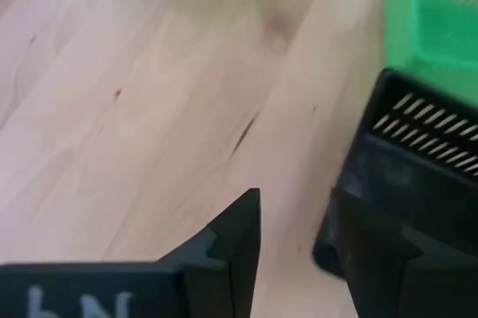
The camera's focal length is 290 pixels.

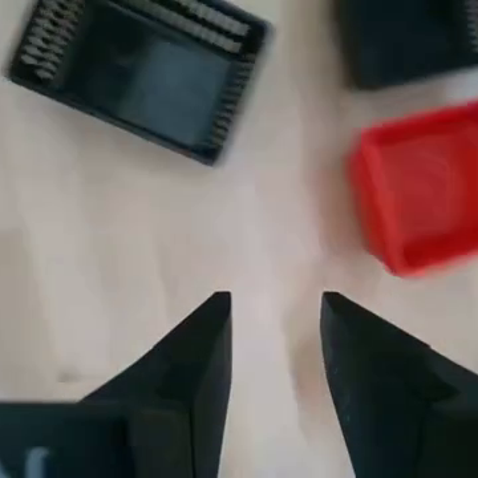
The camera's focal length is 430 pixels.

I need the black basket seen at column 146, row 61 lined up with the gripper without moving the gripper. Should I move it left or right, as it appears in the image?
right
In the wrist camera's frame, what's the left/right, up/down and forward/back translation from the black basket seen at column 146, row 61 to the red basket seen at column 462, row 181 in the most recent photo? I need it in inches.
right by 10.7 inches; down by 3.6 inches; forward by 1.2 inches
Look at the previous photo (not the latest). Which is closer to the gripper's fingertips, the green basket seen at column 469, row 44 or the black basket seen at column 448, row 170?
the black basket
